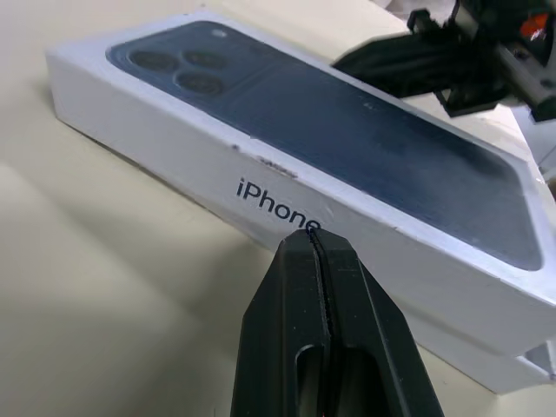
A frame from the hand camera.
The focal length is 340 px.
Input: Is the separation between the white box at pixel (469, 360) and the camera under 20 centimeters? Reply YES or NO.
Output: YES
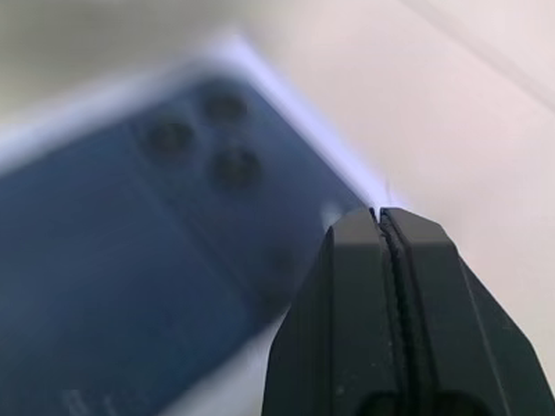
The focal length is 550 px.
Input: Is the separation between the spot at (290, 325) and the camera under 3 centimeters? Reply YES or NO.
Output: NO
